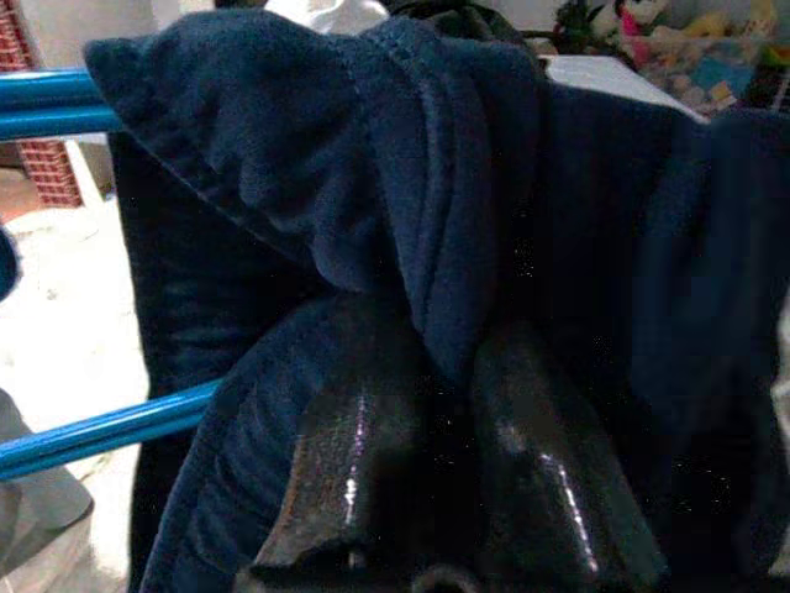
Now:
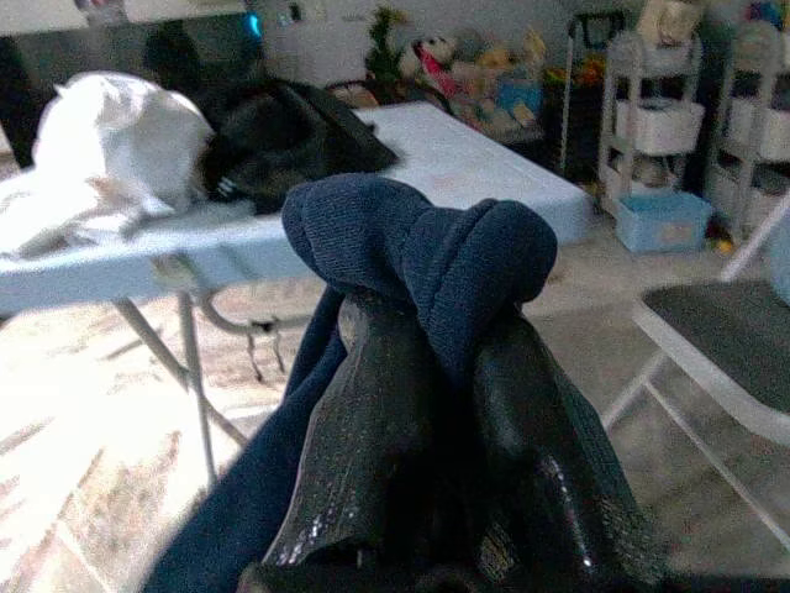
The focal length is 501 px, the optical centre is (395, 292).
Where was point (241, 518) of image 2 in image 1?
on the gripper
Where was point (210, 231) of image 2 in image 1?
hidden
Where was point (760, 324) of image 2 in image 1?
out of view
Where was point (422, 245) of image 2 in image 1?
on the gripper
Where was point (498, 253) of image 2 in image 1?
on the gripper
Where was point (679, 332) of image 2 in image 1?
out of view
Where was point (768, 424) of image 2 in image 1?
out of view
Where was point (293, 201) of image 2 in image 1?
on the gripper
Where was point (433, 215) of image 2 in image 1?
on the gripper
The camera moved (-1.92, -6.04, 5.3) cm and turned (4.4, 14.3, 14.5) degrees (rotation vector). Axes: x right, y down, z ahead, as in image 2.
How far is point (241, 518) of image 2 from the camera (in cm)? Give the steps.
In image 1: it moves with the camera, so can't triangulate
Estimated depth ≈ 8.9 cm
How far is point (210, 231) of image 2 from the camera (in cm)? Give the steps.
In image 1: hidden, so can't triangulate
Estimated depth ≈ 44.8 cm
